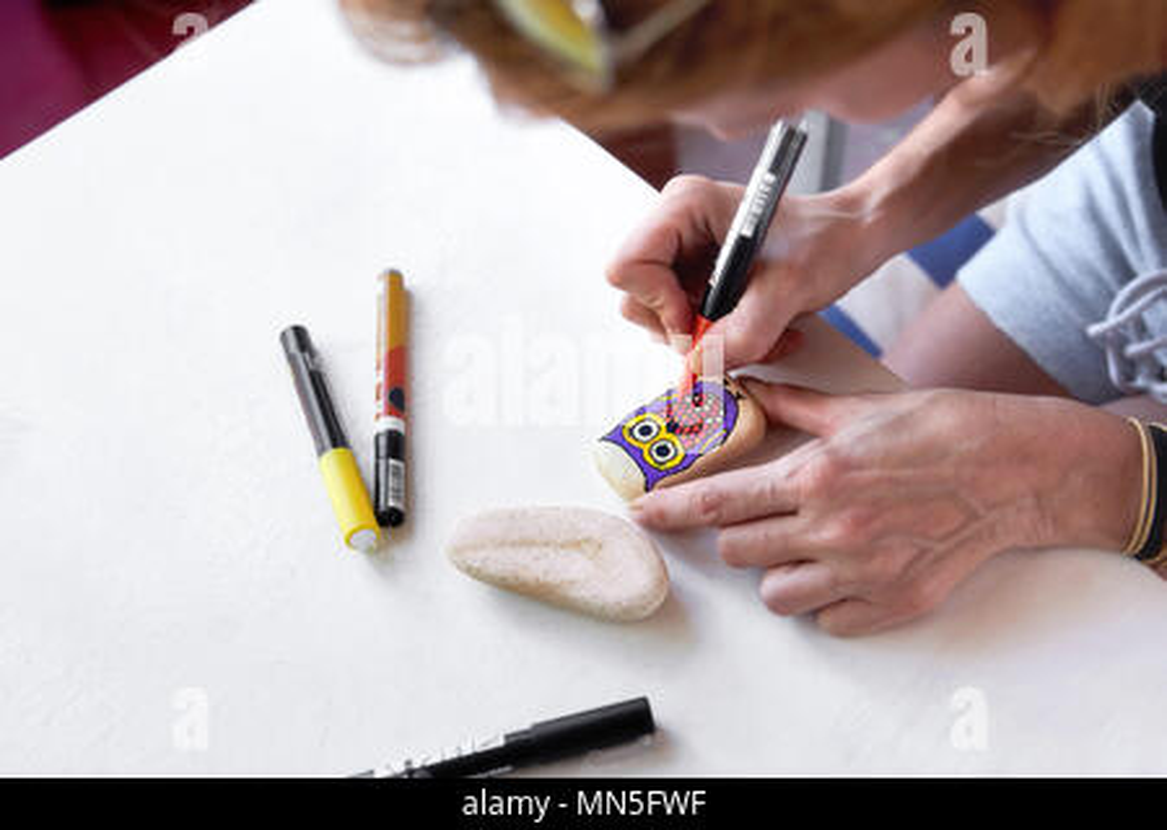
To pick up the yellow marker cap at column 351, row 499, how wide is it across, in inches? about 0.7 inches
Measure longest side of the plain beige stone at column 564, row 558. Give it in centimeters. about 10.4 centimeters
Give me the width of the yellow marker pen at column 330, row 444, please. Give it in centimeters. about 1.5 centimeters
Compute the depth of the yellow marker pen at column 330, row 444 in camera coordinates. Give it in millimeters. about 841 millimeters
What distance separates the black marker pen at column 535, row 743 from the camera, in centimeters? about 74.8 centimeters
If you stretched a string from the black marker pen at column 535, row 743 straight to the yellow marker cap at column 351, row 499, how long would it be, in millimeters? about 157 millimeters
